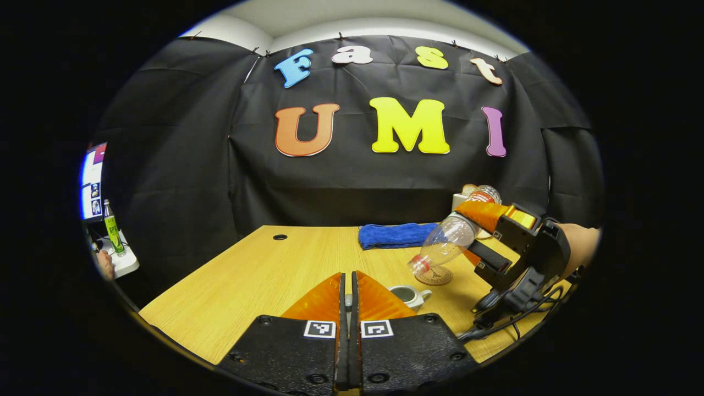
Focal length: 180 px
If I drew a straight line from the round coaster at [434, 275] to the table at [263, 275], how long would it be in cm? 37 centimeters
If I drew a straight line from the folded blue cloth at [391, 235] to the spot at [300, 81], how long would it be in cm? 91 centimeters
If I drew a straight line from the spot at [270, 94] to the spot at [452, 156], how long would it be in cm? 93 centimeters
If I drew a straight line from the spot at [364, 74] to the spot at [412, 185], how long would it be in cm? 64 centimeters
If I drew a straight line from the spot at [387, 133] to the spot at [377, 135], how long would it be in cm? 4 centimeters
Give the depth of the table at [263, 275] relative to the camera. Answer in cm. 31 centimeters
